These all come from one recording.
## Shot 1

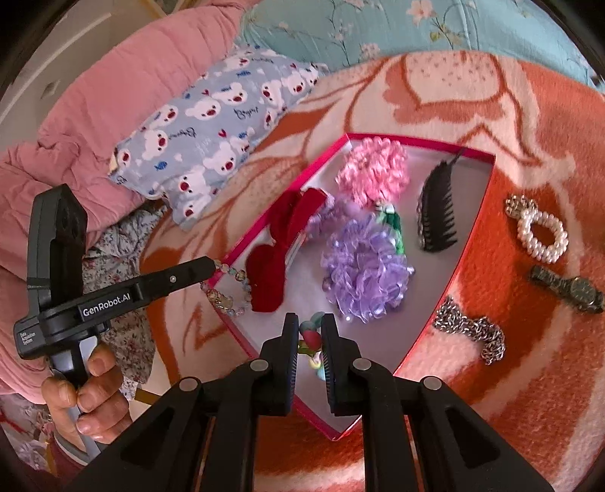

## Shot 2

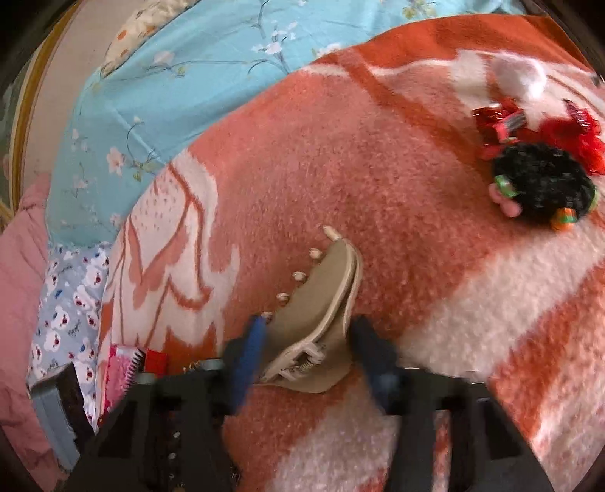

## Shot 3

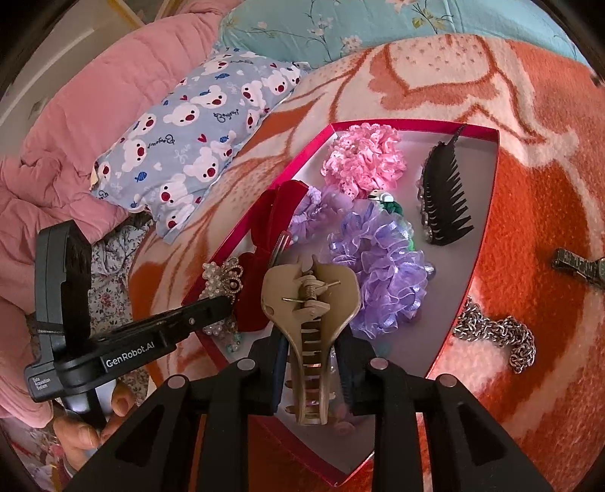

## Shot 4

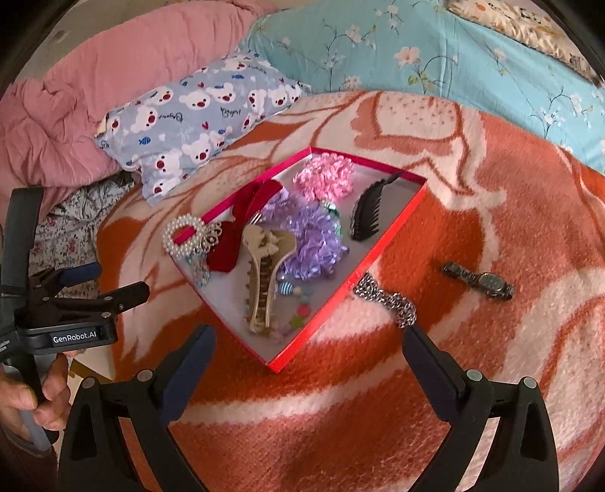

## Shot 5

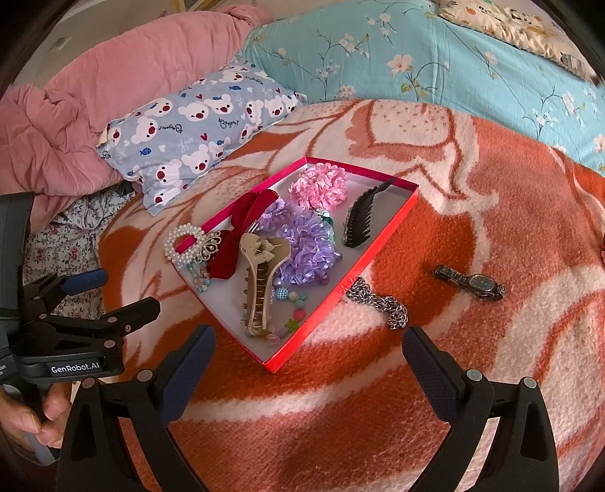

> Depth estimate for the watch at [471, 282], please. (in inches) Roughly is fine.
8 inches
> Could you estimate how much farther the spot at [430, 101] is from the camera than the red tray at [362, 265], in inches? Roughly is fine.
7 inches
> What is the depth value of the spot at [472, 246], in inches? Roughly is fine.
9 inches
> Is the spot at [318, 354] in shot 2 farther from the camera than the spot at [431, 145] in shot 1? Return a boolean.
False
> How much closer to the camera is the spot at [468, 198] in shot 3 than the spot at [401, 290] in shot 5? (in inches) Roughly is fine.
3 inches
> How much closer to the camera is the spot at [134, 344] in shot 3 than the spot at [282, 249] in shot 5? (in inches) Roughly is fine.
5 inches
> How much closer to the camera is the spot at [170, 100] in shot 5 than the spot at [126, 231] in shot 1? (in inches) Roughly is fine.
6 inches
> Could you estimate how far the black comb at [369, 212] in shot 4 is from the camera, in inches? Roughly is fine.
10 inches
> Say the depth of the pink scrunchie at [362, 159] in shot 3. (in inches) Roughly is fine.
7 inches
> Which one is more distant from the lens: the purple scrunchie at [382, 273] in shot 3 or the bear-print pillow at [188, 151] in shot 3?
The bear-print pillow
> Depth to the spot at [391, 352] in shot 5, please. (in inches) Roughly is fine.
7 inches
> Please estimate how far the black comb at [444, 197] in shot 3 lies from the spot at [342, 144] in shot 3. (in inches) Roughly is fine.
5 inches
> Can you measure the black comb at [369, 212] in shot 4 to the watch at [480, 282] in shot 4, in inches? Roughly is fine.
6 inches
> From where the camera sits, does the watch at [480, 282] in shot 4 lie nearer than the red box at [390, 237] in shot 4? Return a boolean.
True
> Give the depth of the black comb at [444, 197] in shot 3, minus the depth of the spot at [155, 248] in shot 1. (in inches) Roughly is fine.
-13 inches
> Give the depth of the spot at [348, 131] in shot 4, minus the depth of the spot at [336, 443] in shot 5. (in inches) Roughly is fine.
12 inches
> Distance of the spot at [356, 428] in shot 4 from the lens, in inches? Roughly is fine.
5 inches
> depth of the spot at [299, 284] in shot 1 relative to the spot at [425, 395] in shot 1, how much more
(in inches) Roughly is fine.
7 inches
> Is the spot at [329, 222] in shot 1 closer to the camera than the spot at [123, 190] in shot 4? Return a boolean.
True
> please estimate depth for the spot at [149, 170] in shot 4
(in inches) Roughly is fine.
16 inches
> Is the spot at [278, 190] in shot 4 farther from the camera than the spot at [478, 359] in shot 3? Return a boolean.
True
